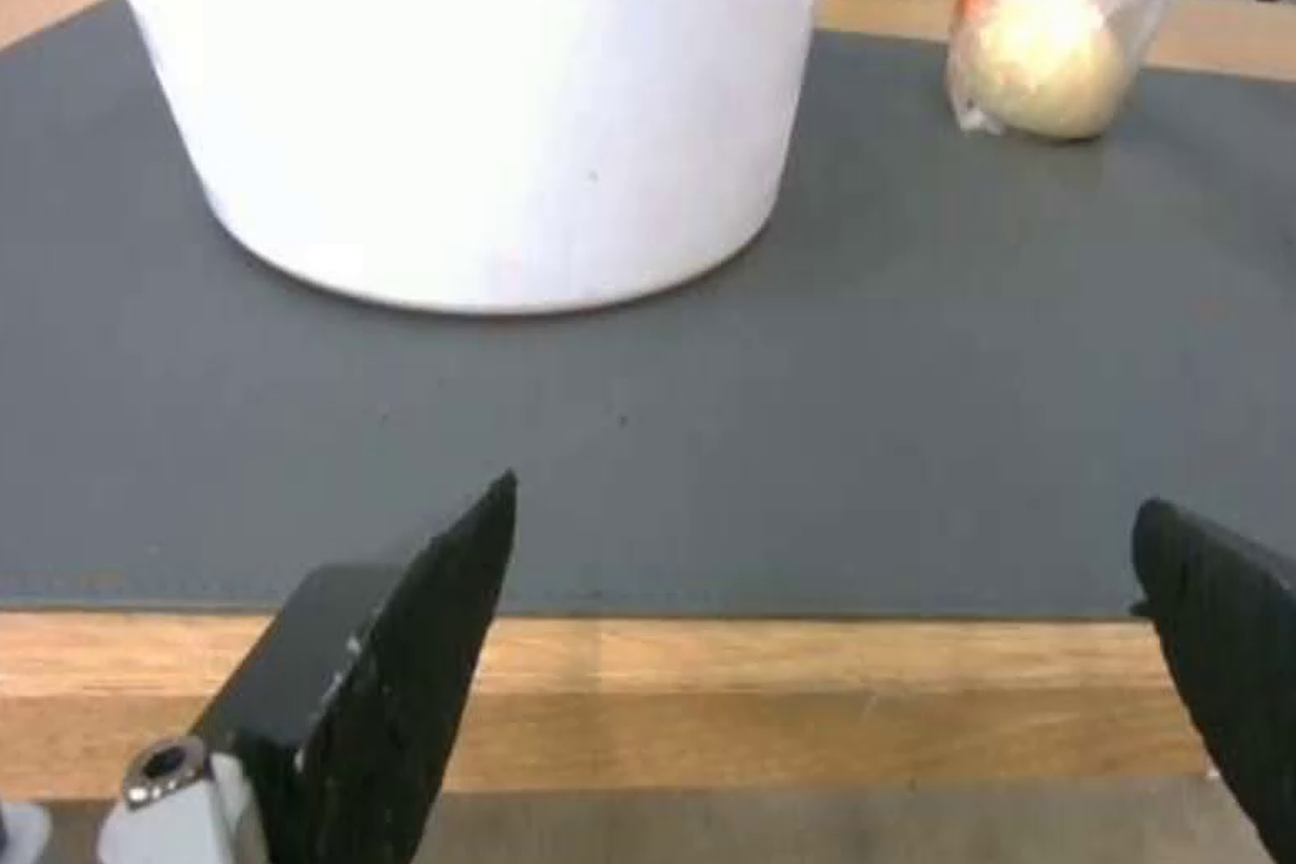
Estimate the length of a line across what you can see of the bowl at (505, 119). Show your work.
True size: about 17.1 cm
Edges: (173, 119), (795, 119)
Size in the image = 795 - 173 = 622 px
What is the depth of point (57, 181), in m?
0.25
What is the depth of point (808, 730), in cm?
15.7
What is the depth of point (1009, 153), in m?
0.36
